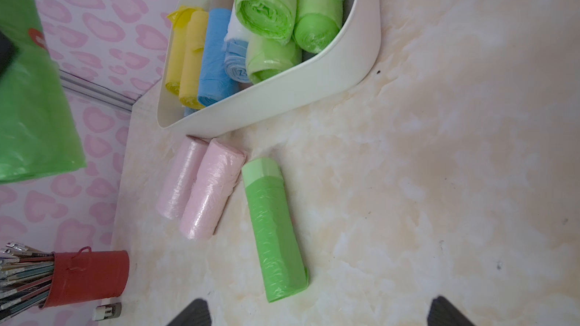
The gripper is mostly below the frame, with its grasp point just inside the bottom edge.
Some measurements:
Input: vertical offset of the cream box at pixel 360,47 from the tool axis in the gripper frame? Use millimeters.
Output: Move 83 mm up.
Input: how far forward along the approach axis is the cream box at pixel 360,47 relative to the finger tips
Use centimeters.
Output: 19.3 cm or so.
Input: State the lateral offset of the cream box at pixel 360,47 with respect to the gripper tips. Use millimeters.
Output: 42 mm right.
